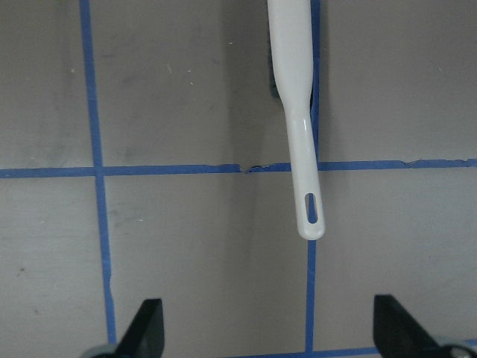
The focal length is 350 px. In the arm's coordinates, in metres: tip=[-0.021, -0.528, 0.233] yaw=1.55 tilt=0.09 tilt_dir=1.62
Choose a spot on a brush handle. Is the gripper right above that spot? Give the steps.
Brush handle: at (298, 112)
Going straight down, the gripper lands at: (233, 211)
Gap right in the picture ≈ 0.058 m
Gap up in the picture ≈ 0.102 m
Picture right, in the arm's axes = (cos(yaw), sin(yaw)) = (cos(1.55), sin(1.55)) = (0.021, 1.000)
Picture up, in the arm's axes = (-sin(yaw), cos(yaw)) = (-1.000, 0.021)
Move = gap right × picture right + gap up × picture up = 0.058 × (0.021, 1.000) + 0.102 × (-1.000, 0.021) = (-0.101, 0.060) m
New position = tip + move = (-0.021, -0.528) + (-0.101, 0.060) = (-0.122, -0.468) m
Distance to move = √((-0.101)² + 0.060²) = 0.117 m
Lined up (within 0.02 m)? 0.117 ≥ 0.02, so no
